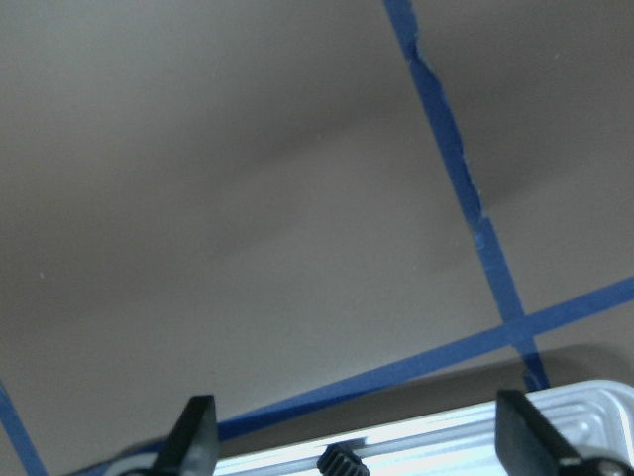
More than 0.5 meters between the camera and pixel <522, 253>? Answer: Nope.
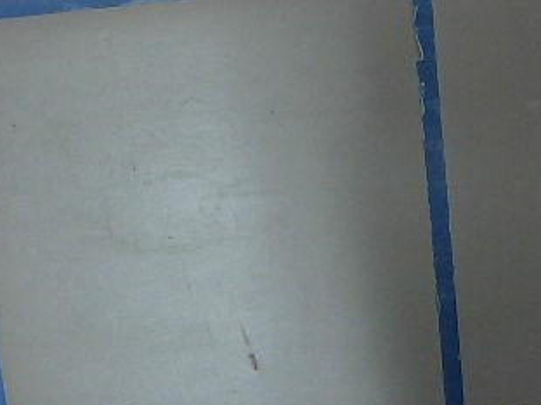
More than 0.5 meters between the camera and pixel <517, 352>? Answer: Nope.
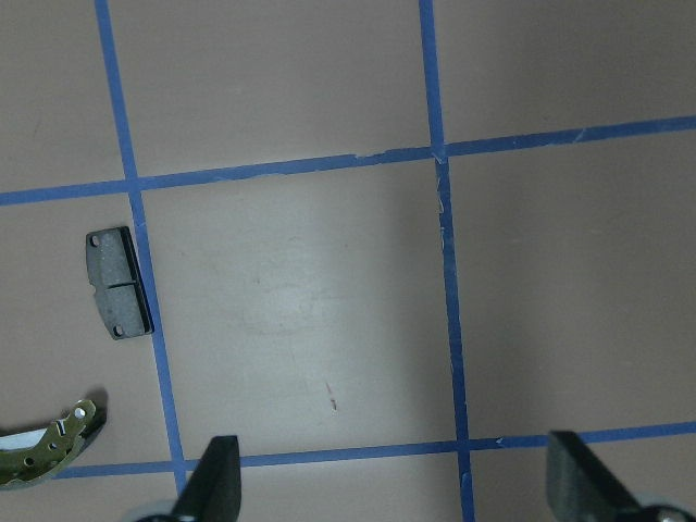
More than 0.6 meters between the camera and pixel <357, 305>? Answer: Nope.
